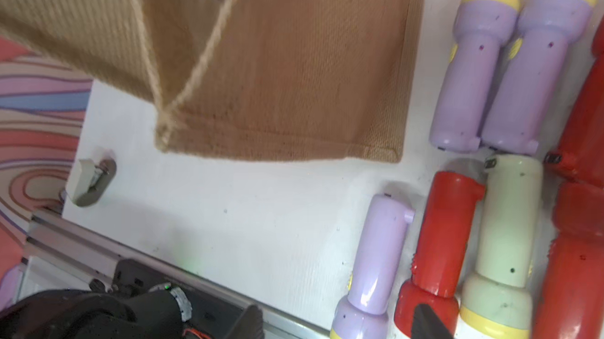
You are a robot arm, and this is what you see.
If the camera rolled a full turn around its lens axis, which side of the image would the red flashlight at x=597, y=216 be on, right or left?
right

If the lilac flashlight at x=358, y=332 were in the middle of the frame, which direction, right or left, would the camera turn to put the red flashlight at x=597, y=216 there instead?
right

